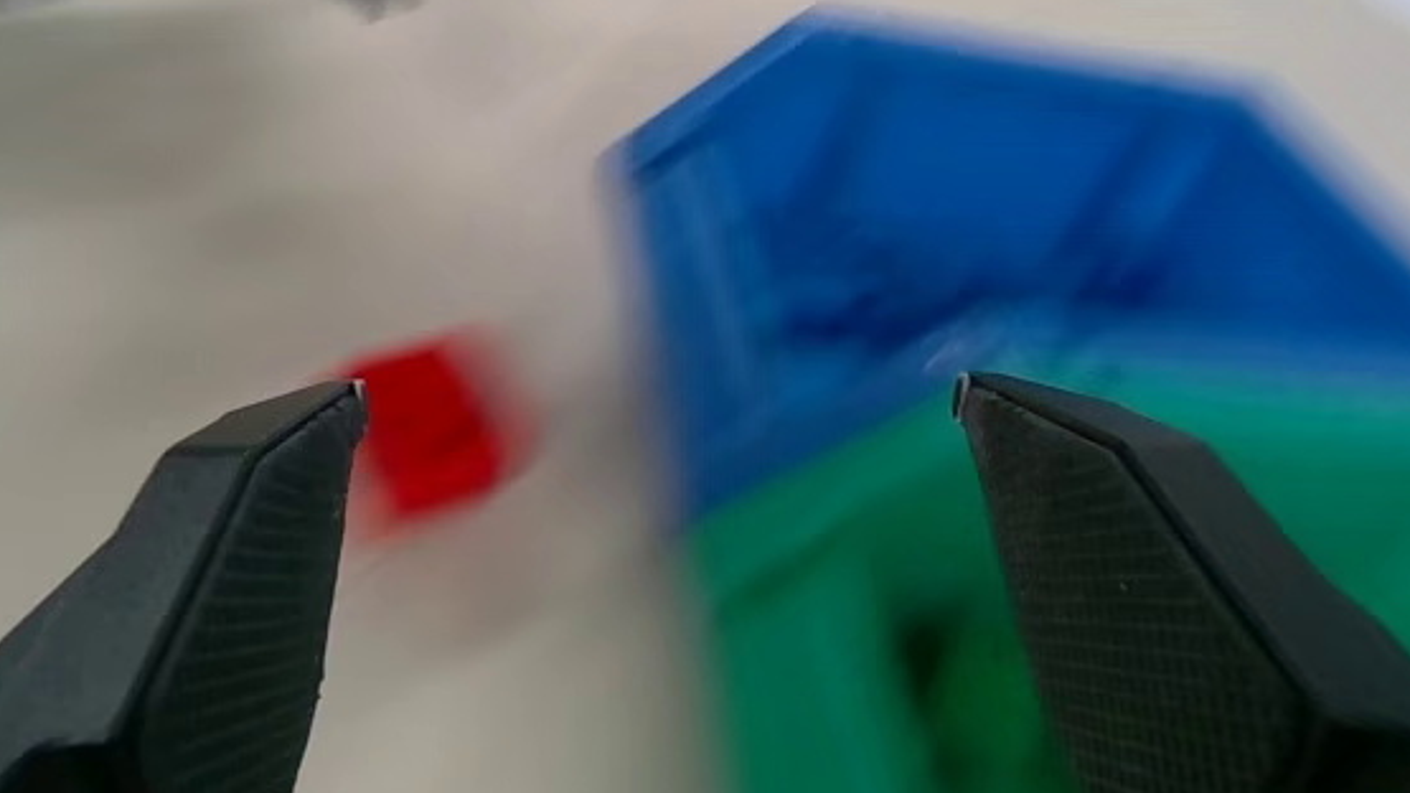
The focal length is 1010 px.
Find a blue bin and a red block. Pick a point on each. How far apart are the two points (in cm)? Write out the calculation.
Blue bin: at (877, 202), depth ≈ 28.1 cm
Red block: at (443, 443), depth ≈ 21.1 cm
Gap in the image plane ≈ 12.4 cm
Depth gap = 28.1 − 21.1 = 7.0 cm
Distance = √(gap in the image plane² + depth gap²) = √(12.4² + 7.0²) = 14.2 cm
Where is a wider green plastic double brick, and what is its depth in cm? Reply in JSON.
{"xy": [854, 679], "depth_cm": 15.1}
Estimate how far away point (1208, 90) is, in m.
0.274
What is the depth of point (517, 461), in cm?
23.2
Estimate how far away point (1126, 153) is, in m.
0.285
